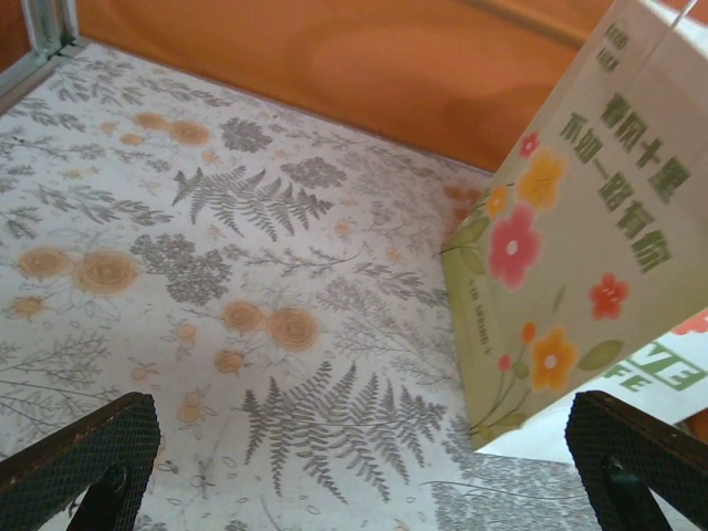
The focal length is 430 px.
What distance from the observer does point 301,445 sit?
0.29 metres

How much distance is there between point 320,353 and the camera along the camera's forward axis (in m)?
0.34

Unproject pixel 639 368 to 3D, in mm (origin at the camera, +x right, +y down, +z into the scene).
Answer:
(180, 66, 270)

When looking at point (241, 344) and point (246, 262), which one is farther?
point (246, 262)

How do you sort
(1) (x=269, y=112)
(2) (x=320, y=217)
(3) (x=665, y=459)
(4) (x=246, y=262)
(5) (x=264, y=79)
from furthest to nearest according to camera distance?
1. (5) (x=264, y=79)
2. (1) (x=269, y=112)
3. (2) (x=320, y=217)
4. (4) (x=246, y=262)
5. (3) (x=665, y=459)

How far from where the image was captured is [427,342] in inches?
14.95

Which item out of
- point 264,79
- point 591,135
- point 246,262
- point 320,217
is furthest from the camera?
point 264,79

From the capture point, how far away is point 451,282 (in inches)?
16.72

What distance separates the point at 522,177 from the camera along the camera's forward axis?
0.35m

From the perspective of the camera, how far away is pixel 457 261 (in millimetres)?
422

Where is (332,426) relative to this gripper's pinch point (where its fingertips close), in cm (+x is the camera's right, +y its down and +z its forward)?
(-1.7, 8.1, 20.8)

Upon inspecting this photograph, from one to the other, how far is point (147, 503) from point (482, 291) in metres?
0.28

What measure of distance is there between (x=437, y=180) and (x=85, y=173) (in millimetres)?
386

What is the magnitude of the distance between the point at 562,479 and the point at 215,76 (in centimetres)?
59.1

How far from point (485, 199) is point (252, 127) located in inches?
10.81

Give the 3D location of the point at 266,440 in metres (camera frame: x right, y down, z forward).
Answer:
(-0.058, 0.116, 0.283)

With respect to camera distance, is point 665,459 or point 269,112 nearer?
point 665,459

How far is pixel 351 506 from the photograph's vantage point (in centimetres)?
27.4

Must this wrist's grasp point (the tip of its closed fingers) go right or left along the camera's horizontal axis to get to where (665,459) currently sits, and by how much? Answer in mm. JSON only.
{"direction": "right", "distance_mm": 46}

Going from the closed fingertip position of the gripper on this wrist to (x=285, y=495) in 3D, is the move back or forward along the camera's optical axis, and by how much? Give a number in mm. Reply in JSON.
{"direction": "forward", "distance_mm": 170}

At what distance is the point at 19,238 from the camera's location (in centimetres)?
31.6

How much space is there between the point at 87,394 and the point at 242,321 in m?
0.11

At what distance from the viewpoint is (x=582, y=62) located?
29.9 cm

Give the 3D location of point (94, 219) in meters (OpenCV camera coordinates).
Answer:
(-0.212, -0.036, 0.348)

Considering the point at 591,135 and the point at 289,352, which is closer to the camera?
the point at 591,135

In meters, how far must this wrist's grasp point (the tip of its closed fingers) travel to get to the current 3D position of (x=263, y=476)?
0.21

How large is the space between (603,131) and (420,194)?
26.3cm
